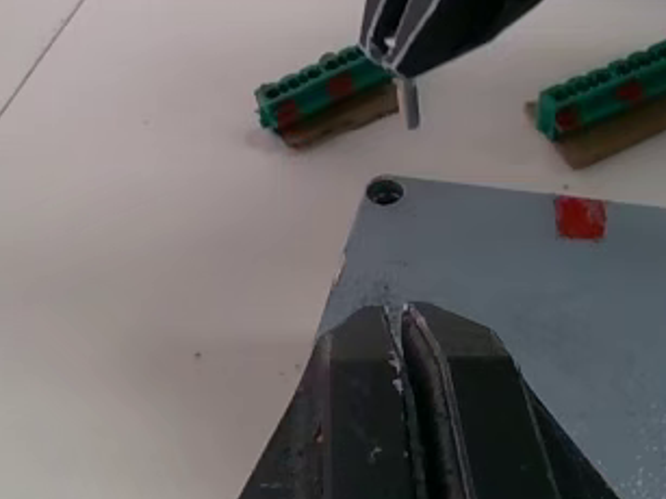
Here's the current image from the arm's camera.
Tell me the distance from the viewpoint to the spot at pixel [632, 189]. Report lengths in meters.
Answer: roughly 0.246 m
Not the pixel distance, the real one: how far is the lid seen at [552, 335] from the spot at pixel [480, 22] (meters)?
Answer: roughly 0.056 m
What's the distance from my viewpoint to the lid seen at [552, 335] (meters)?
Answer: roughly 0.154 m
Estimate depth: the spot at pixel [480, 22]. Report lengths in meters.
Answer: roughly 0.149 m
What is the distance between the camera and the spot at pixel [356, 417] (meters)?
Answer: roughly 0.070 m
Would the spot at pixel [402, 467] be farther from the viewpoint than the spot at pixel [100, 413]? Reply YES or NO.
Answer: NO
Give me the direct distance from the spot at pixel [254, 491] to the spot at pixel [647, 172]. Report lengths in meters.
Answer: roughly 0.210 m
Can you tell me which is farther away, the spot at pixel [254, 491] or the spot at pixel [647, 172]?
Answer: the spot at pixel [647, 172]
